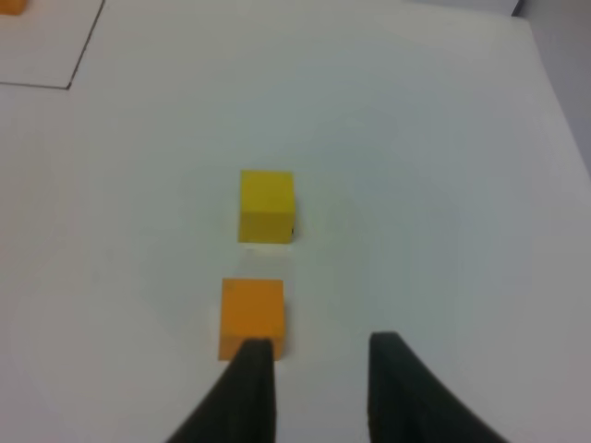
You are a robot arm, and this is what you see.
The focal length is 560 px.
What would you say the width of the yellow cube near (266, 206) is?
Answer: 39mm.
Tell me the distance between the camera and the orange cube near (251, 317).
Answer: 352mm.
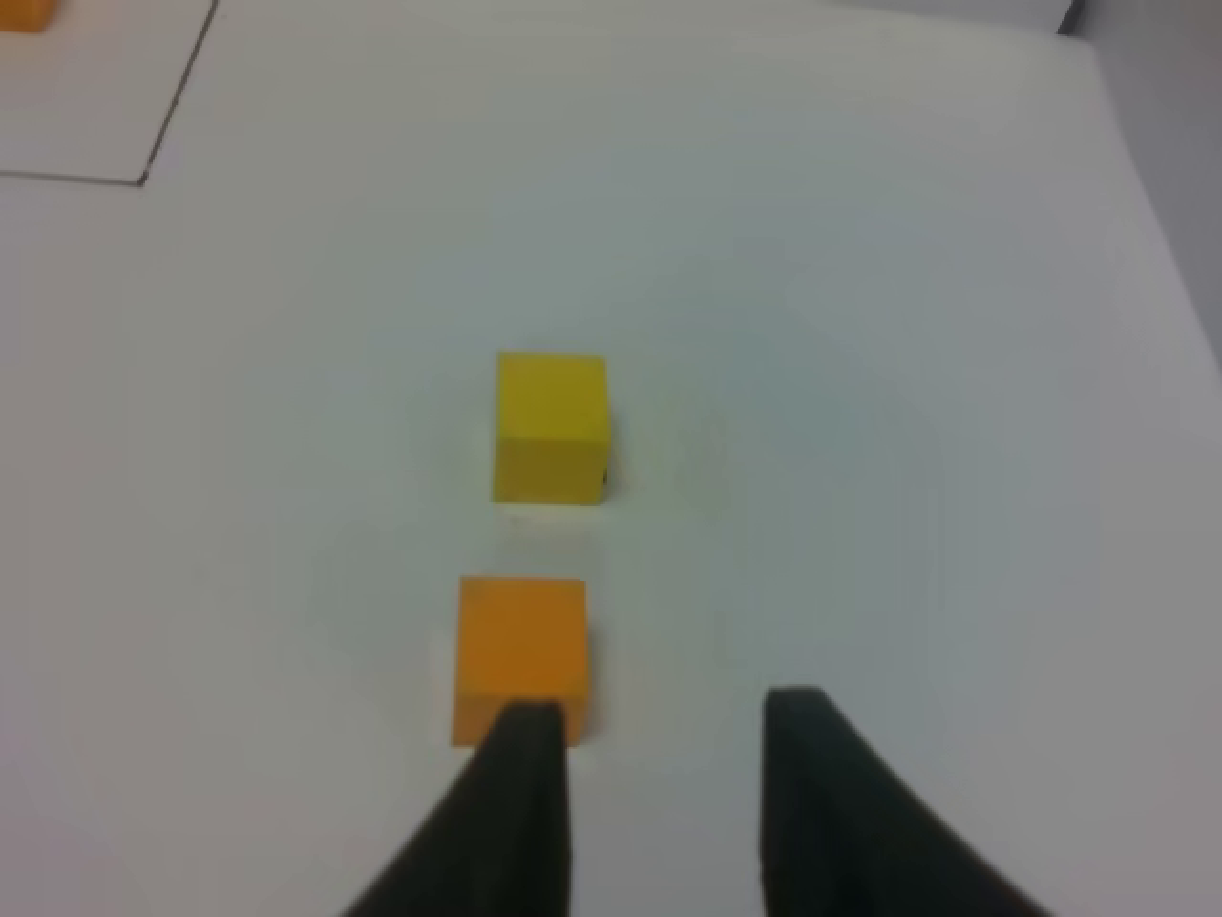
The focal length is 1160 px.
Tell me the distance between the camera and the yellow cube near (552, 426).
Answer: 405mm.
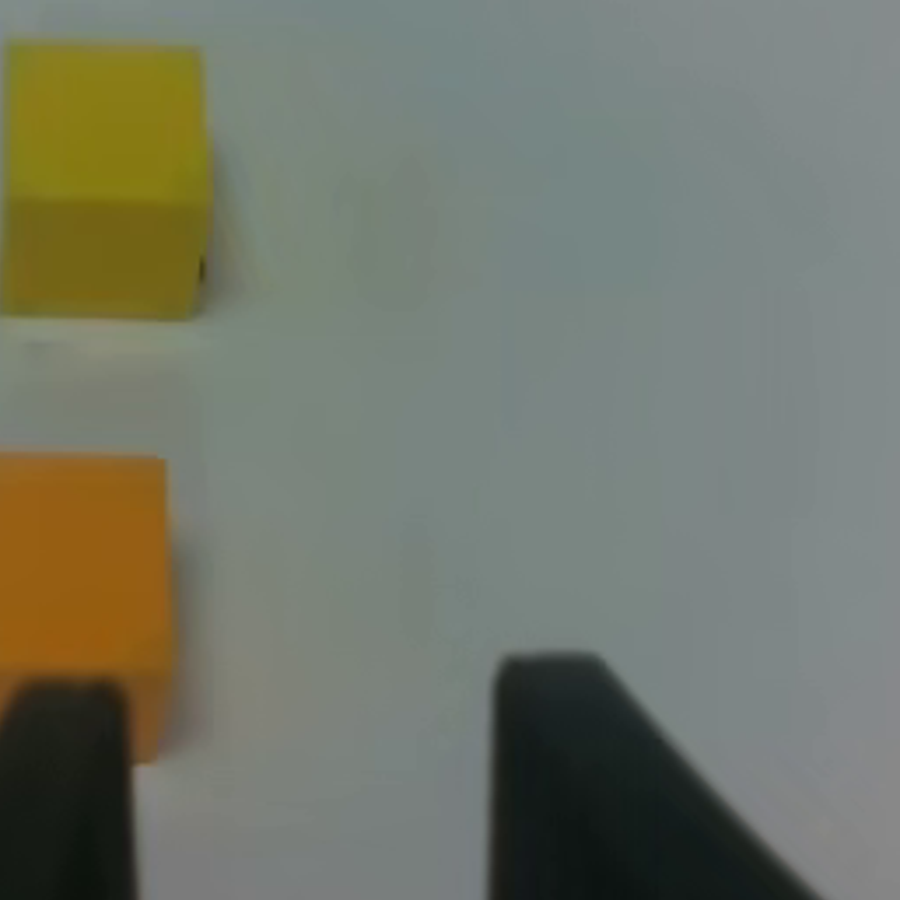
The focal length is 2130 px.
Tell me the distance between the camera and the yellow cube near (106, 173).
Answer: 406mm.
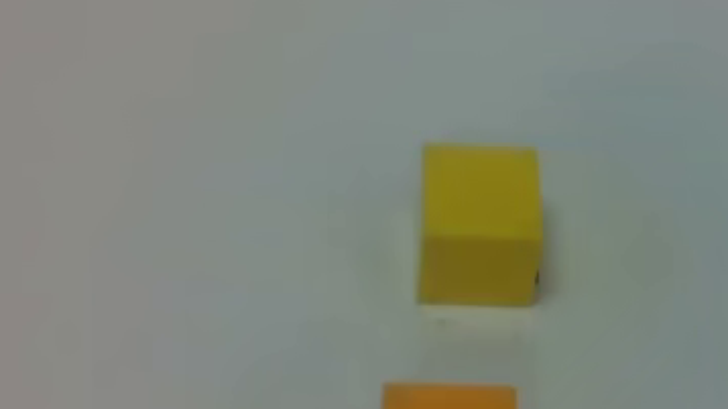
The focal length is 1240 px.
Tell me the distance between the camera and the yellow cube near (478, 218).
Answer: 405mm.
